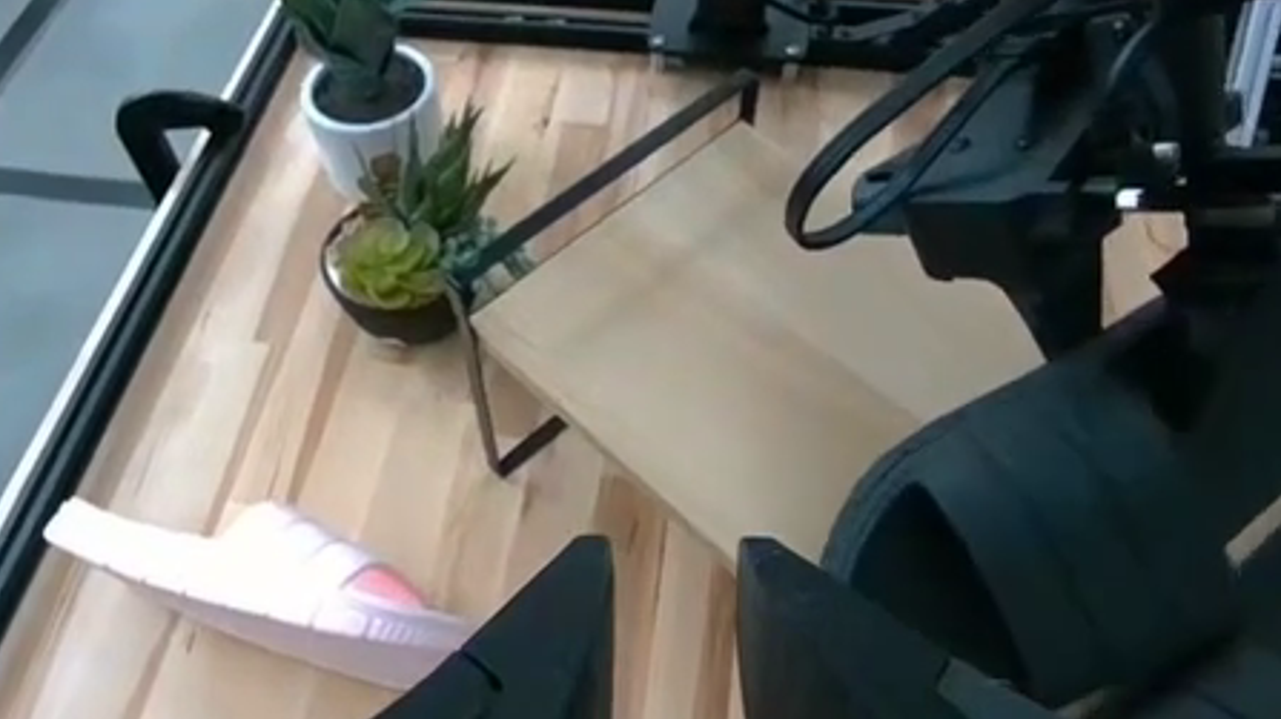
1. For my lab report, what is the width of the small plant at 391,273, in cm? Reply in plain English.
For the small plant at 391,273, the width is 6.0 centimeters.
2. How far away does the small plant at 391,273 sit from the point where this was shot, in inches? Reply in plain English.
From where the picture was taken, the small plant at 391,273 is about 22.1 inches away.
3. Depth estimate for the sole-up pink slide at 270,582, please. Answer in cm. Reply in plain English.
From where the picture was taken, the sole-up pink slide at 270,582 is about 43.3 centimeters away.
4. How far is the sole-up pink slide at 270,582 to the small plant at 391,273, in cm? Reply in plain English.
The direct distance between the sole-up pink slide at 270,582 and the small plant at 391,273 works out to 21.1 centimeters.
